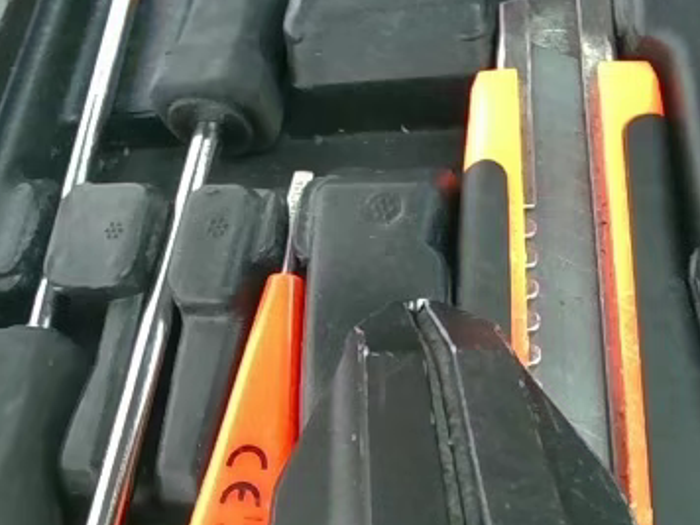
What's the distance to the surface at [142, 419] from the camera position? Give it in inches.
4
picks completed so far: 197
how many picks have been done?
197 picks
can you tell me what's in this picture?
it's a close-up of a black molded tool case holding several hand tools, with a dark gripper reaching in from the bottom.
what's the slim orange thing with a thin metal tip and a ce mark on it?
a tester screwdriver
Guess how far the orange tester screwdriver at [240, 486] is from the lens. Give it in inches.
4
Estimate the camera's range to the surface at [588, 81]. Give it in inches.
5
